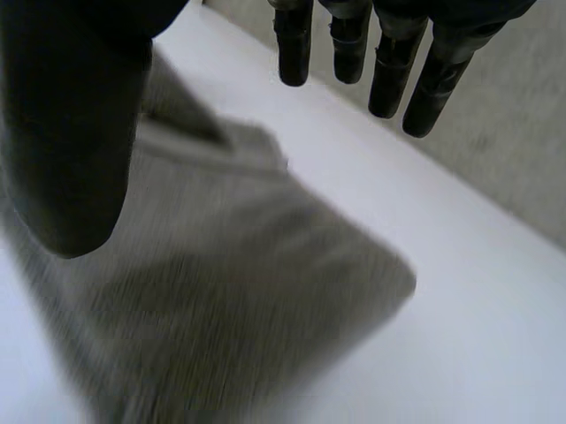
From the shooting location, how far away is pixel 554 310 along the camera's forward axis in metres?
0.447

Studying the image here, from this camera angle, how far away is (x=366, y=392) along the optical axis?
29.4cm

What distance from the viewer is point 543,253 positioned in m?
0.545

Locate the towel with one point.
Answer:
[230,291]

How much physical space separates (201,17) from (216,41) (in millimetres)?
144

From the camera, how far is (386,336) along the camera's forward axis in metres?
0.343

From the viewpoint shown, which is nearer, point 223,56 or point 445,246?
point 445,246

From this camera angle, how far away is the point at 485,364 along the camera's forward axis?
35.1 centimetres

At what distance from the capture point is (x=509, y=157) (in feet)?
1.943

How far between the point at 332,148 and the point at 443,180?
0.717 feet

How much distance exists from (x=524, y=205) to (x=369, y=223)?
1.124 ft

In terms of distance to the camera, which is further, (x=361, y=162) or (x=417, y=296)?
(x=361, y=162)

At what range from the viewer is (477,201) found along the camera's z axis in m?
0.597

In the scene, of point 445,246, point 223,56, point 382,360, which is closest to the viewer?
point 382,360

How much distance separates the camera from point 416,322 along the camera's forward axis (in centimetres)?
36.4

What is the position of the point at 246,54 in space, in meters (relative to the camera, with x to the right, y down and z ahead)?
(-0.071, -0.326, 0.731)

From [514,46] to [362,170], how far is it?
32.5cm

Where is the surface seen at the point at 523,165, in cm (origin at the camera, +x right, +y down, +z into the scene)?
(41.2, -7.4, 58.2)
